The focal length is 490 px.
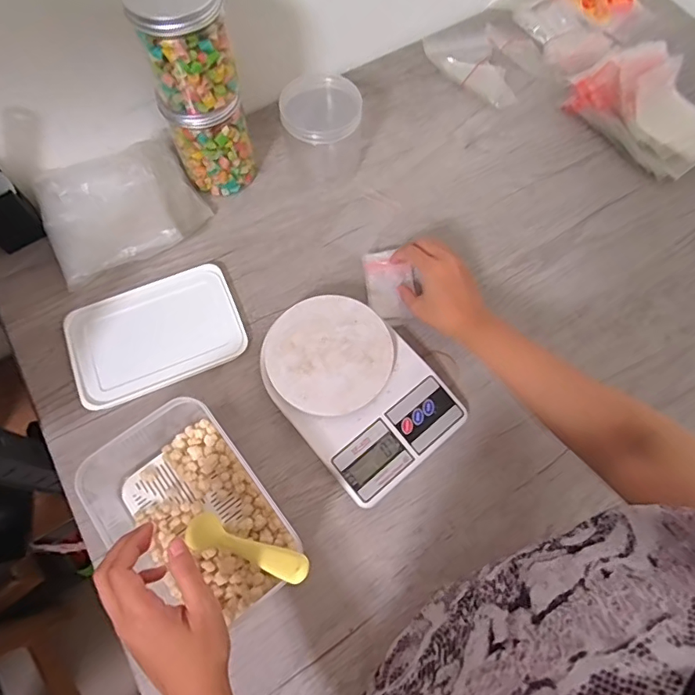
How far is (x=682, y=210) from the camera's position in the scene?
0.62 metres

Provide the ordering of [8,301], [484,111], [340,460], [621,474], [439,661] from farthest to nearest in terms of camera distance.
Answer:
[484,111] > [8,301] > [340,460] > [621,474] > [439,661]

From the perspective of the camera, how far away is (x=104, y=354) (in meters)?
0.55

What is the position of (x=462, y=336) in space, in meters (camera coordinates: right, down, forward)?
(0.115, -0.011, 0.491)

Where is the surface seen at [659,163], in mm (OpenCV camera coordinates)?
(408, -240, 643)

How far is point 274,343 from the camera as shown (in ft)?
1.72

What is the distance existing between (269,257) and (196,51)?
231mm

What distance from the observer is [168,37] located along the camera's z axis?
17.98 inches

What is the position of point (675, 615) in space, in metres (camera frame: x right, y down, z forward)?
(0.156, 0.128, 0.234)

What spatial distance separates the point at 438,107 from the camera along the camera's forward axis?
711 millimetres

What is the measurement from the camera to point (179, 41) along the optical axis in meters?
0.46

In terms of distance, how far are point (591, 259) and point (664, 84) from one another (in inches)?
11.09

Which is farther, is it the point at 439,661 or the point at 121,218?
the point at 121,218

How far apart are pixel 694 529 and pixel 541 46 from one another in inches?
28.85

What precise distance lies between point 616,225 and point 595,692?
1.802 feet

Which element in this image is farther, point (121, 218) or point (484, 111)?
point (484, 111)

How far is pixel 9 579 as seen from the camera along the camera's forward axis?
95.6 cm

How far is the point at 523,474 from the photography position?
1.671 ft

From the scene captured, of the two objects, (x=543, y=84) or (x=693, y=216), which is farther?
(x=543, y=84)

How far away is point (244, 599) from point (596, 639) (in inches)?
12.01

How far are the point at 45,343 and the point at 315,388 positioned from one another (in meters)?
0.33

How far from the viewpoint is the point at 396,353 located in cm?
52.8

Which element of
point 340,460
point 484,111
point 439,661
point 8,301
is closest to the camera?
point 439,661
